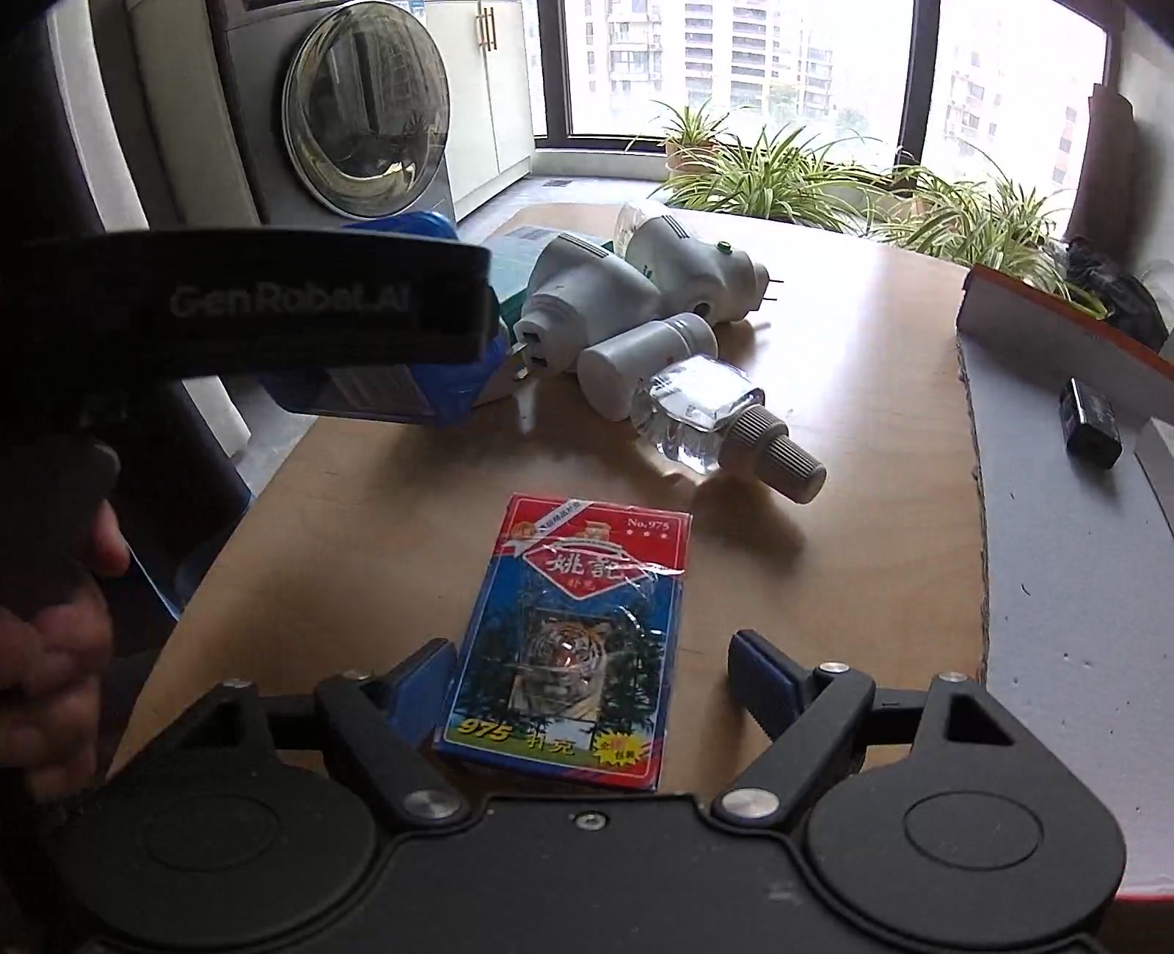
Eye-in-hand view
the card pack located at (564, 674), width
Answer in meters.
0.06m
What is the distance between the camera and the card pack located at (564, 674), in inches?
5in
